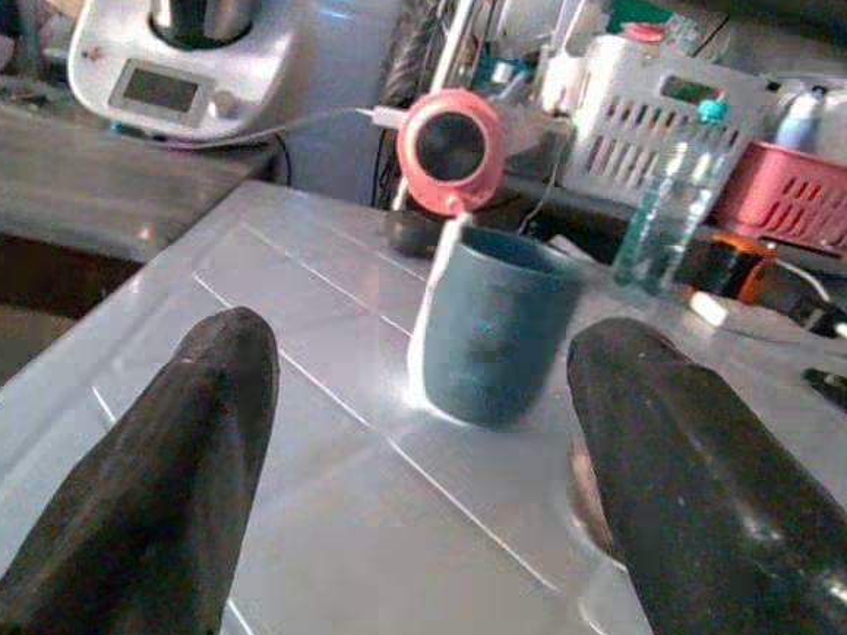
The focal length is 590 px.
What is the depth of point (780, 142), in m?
0.786
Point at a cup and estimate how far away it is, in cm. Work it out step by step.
Position in the image: (492, 325)
Endpoints: (420, 304), (555, 353)
Span in the image = √((555 - 420)² + (353 - 304)²) = 144 px
Physical span ≈ 7.4 cm
Distance from the camera = focal length × physical span / span in the image = 590 × 7.4 / 144 = 30.3 cm
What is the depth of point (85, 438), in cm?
25.1
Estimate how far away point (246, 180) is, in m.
0.760
